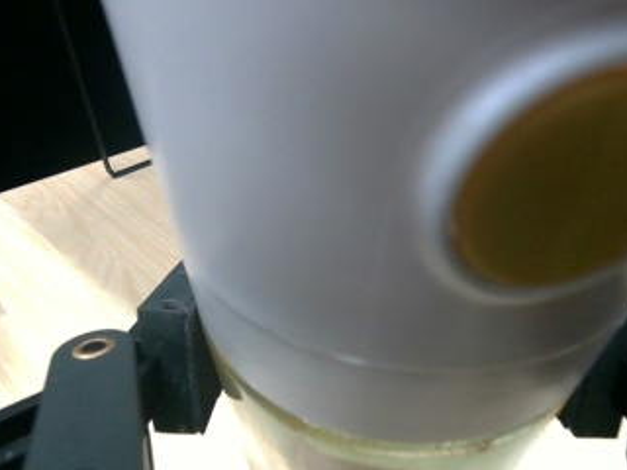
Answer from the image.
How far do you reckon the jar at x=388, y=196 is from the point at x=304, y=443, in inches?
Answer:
1.9
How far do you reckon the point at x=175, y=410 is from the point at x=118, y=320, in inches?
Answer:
11.5
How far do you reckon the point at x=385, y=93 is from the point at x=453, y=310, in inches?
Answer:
1.0
